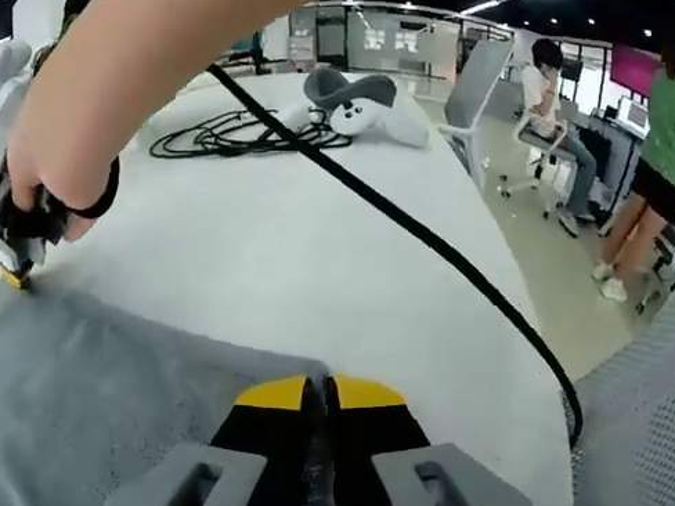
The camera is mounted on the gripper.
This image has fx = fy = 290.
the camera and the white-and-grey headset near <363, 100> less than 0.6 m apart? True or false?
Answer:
true
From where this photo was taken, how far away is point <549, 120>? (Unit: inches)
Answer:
approx. 59.7 in
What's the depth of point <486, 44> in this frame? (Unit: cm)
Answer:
approx. 83.0 cm
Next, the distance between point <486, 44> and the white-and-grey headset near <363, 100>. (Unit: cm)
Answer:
approx. 94.3 cm
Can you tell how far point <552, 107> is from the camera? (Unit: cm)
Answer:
approx. 148.2 cm
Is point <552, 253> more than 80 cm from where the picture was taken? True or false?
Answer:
true
